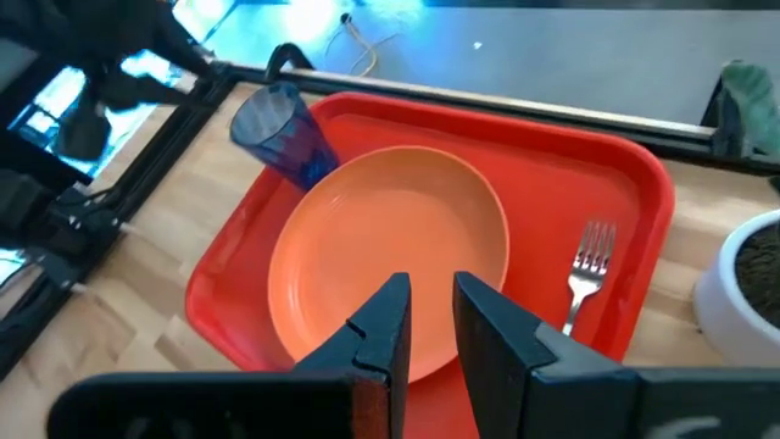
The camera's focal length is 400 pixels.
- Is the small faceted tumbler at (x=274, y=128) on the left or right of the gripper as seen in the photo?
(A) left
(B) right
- A
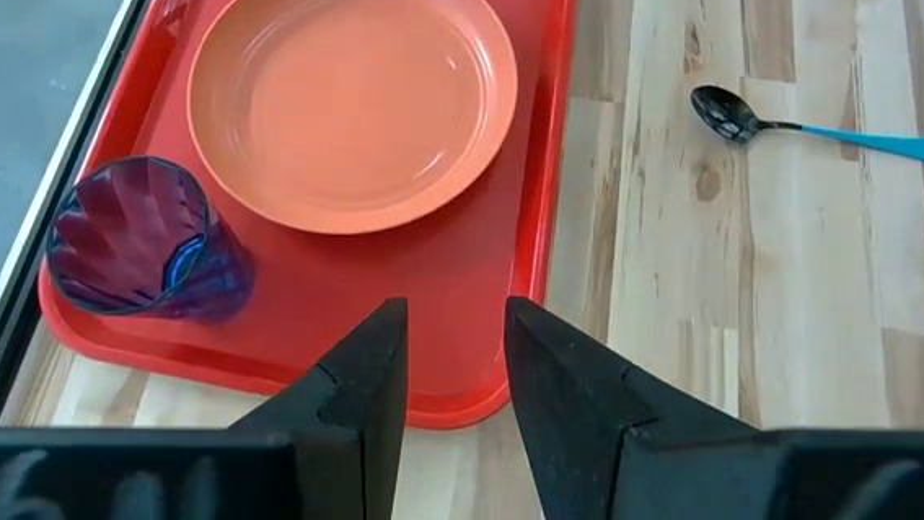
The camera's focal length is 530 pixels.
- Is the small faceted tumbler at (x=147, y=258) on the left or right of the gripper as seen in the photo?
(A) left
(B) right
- A
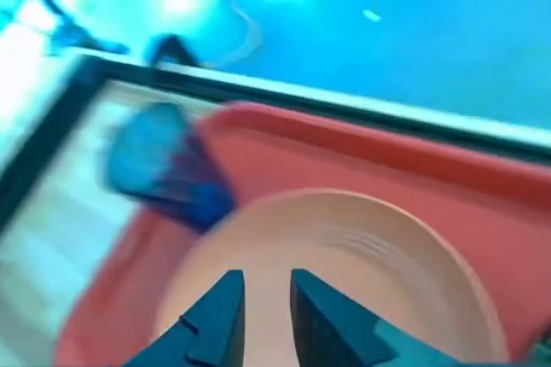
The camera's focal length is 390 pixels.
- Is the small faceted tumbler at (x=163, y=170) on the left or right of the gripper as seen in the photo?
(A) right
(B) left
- B
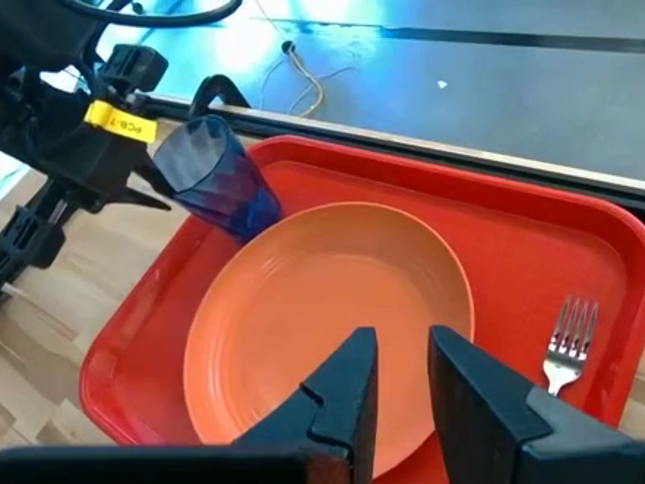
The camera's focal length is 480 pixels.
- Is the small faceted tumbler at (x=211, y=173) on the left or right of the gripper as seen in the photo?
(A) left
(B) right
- A
